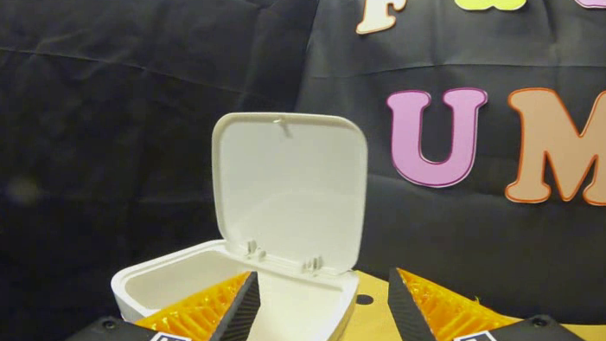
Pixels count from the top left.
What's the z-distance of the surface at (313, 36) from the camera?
115.6 centimetres
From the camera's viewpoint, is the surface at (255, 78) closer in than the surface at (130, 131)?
no
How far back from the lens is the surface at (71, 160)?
76.7 centimetres
